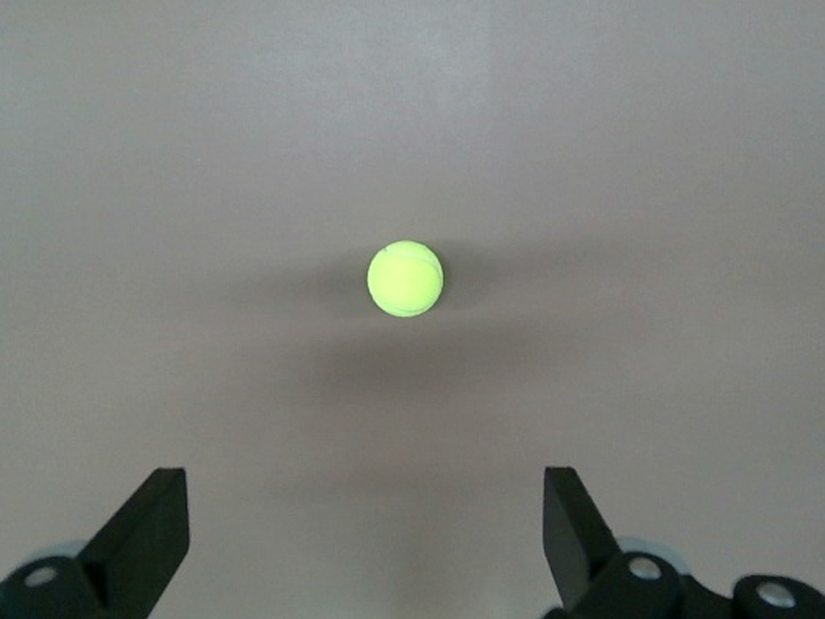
- Work out how far left or right the tennis ball is from the claw. Use m.
- Right by 0.010 meters.
- Tool tip moves 0.7 meters along its heading. Still short of the tennis ball afterwards? (yes/no)
- No.
- How far should the fingers shift up or down, in the wrist frame, to be in line with the tennis ball in m?
- Up by 0.021 meters.
